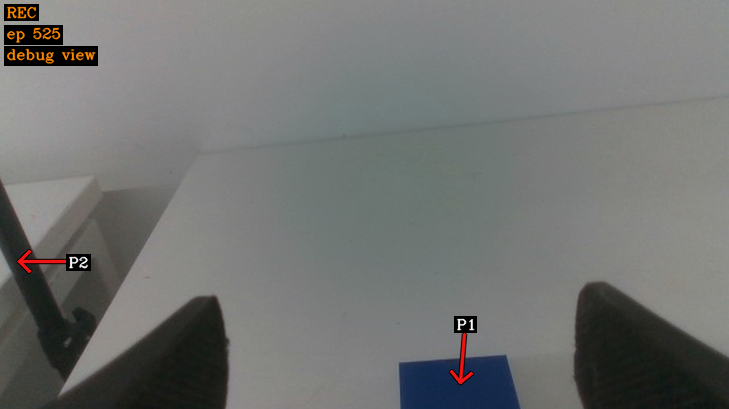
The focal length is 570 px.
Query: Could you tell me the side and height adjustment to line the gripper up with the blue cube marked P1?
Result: 0.03 m to the right, 0.10 m down
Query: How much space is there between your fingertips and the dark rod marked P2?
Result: 0.44 m
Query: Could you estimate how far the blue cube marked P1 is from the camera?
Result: 0.26 m
